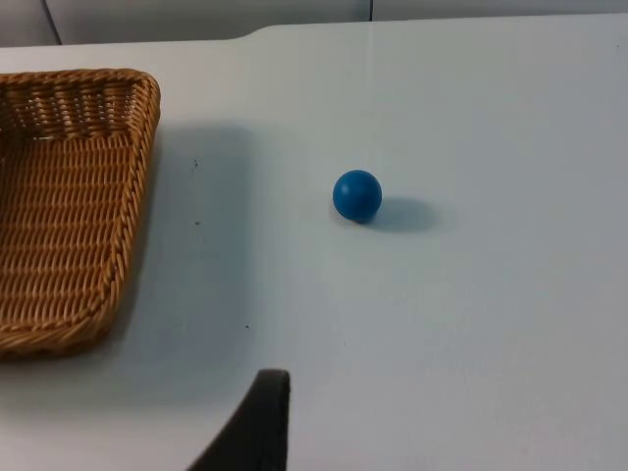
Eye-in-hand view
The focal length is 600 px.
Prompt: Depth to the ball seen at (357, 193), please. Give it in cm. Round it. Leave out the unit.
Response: 50

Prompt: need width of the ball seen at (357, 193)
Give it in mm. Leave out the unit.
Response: 43

